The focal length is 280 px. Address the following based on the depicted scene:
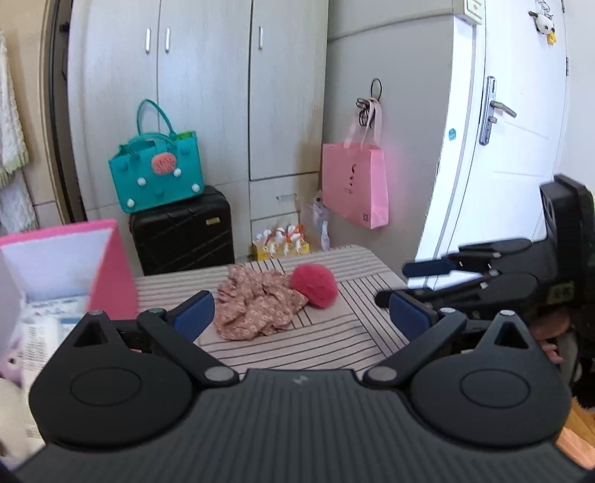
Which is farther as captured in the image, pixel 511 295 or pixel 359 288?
pixel 359 288

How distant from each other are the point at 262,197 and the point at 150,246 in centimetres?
55.0

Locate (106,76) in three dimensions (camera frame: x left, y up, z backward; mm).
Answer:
(673, 530, -680)

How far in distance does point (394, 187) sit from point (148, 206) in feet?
2.64

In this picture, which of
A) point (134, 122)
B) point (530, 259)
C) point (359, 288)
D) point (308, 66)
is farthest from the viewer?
point (308, 66)

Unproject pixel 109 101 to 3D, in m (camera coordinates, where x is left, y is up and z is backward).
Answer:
(0.666, 0.446, -0.730)

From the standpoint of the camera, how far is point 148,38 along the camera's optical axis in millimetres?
691

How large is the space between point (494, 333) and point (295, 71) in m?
1.17

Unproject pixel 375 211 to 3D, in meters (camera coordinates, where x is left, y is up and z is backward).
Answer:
(-0.246, 0.059, -0.878)

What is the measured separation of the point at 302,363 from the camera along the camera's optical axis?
9.99 inches

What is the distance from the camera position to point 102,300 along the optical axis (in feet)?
0.58

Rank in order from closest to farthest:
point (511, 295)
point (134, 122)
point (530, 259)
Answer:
point (511, 295) < point (530, 259) < point (134, 122)

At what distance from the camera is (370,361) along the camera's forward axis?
25.7cm

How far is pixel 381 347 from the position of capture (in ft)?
0.90

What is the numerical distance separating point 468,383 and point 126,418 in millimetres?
74

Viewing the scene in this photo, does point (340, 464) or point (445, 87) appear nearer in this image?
point (340, 464)

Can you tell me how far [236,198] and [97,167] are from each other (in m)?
0.60

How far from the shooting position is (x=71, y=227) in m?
0.24

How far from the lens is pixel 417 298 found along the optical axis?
192 millimetres

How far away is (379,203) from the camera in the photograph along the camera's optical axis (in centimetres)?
87.5

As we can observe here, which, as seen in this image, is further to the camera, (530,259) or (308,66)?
(308,66)

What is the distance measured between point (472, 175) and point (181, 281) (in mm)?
830

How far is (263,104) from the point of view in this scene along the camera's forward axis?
1023mm
